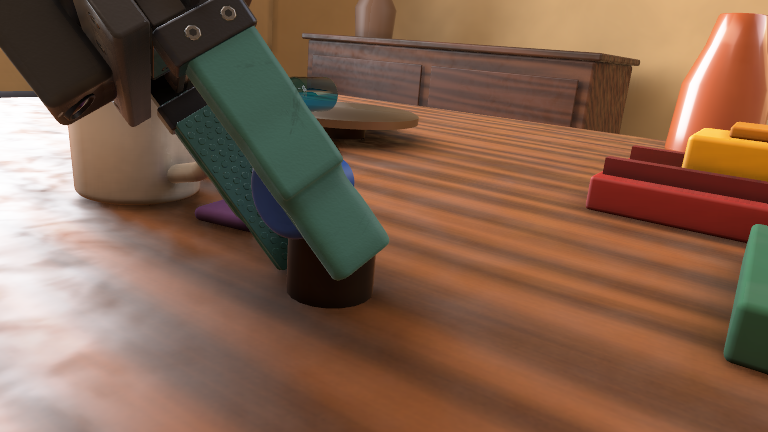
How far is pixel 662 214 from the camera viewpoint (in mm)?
373

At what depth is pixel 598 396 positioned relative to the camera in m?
0.174

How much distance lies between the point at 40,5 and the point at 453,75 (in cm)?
193.8

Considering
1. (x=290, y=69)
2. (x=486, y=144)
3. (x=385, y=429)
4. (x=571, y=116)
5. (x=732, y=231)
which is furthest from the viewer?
(x=290, y=69)

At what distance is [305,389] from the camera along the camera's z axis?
0.165 m

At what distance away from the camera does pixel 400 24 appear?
2.884m

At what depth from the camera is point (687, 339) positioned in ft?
0.710

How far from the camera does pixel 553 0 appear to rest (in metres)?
2.437

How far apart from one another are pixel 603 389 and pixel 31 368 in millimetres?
174

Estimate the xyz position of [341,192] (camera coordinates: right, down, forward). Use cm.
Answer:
(-1.2, -0.7, 16.4)

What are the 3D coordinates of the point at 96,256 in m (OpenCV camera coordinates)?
(-0.127, 0.018, 0.248)

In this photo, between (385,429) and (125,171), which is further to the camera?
(125,171)

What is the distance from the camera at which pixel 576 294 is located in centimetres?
25.0

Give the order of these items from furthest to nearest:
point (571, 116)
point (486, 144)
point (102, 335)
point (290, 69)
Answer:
1. point (290, 69)
2. point (571, 116)
3. point (486, 144)
4. point (102, 335)

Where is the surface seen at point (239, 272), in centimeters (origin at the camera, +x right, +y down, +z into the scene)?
(-6.3, 2.5, 24.4)

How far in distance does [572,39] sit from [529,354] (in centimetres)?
249.0

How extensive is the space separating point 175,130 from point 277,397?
4.91 inches

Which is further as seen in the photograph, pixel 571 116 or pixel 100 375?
pixel 571 116

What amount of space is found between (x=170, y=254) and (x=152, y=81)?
78 millimetres

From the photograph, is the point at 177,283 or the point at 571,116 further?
the point at 571,116

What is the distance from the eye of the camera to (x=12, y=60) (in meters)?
0.163

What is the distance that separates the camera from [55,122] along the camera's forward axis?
0.576m

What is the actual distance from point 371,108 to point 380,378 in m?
0.531
